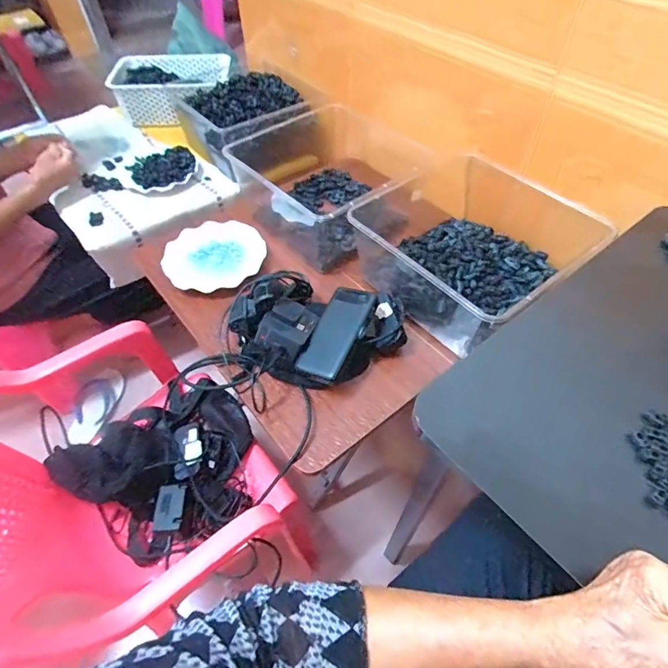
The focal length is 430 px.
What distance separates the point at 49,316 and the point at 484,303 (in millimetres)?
1098

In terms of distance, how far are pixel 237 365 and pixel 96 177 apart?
0.770 meters

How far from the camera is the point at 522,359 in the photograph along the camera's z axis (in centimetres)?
44.4

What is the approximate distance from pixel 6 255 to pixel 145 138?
509mm

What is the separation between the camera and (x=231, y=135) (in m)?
0.986

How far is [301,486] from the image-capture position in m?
0.985

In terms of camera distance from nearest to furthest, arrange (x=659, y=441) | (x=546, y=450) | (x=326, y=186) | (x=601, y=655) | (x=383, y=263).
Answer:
(x=601, y=655) < (x=659, y=441) < (x=546, y=450) < (x=383, y=263) < (x=326, y=186)

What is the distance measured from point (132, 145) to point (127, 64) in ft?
0.949

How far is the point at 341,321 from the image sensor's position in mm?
656

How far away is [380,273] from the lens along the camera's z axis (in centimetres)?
75.3

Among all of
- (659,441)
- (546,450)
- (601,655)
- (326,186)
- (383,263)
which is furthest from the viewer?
(326,186)

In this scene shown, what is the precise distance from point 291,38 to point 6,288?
3.402 feet

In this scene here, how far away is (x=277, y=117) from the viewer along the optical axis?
98.7cm

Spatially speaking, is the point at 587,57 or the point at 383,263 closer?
the point at 587,57

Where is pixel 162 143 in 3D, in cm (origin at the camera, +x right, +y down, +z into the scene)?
(-50.8, -56.5, 128.3)

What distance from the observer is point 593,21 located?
517mm

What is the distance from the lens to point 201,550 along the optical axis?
55.8 centimetres

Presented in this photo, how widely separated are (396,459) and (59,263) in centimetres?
97.6

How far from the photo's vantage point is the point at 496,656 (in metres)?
0.265

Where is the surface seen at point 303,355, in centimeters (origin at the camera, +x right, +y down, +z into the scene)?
(-4.5, 3.2, 63.4)

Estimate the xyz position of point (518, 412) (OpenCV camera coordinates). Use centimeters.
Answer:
(18.1, 7.7, 42.4)

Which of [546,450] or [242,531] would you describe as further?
[242,531]
